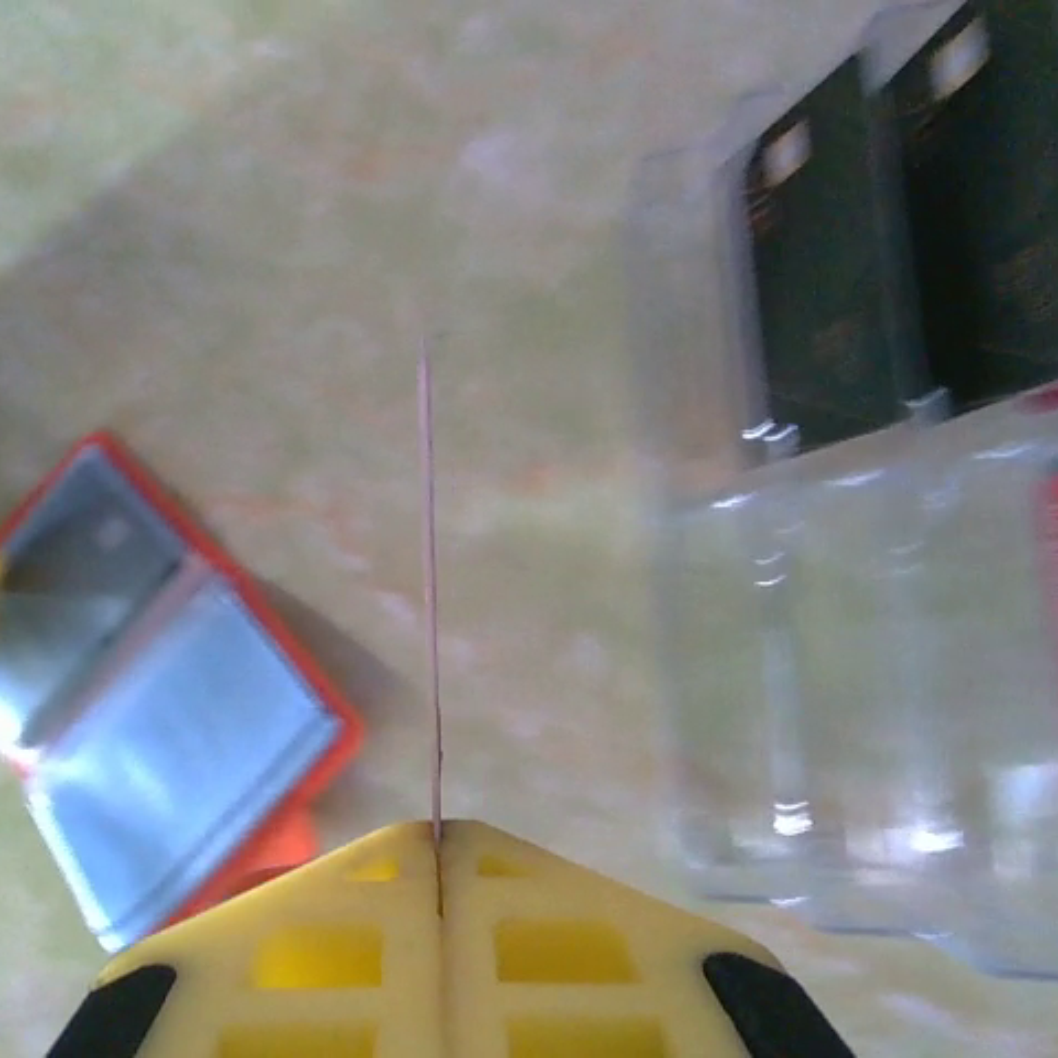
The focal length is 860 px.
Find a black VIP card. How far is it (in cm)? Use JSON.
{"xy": [836, 373], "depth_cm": 20.0}
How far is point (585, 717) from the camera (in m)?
0.253
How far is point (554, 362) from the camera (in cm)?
26.7
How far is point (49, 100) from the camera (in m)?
0.321
